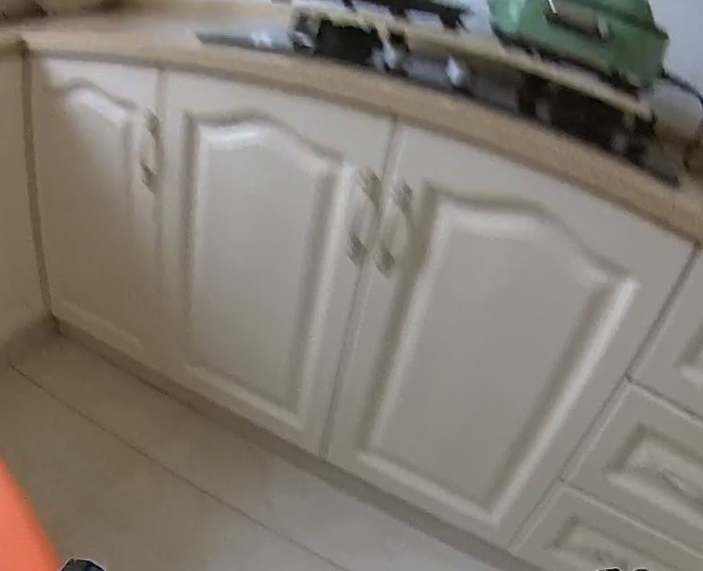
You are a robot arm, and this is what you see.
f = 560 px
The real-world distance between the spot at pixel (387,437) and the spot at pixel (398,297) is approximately 305 mm.
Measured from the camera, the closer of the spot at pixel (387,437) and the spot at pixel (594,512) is the spot at pixel (594,512).
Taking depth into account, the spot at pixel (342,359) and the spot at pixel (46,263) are 772 mm apart.
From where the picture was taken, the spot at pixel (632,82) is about 717 mm away.
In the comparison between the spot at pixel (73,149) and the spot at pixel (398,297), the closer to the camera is the spot at pixel (398,297).
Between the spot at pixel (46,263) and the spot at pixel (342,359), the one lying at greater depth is the spot at pixel (46,263).
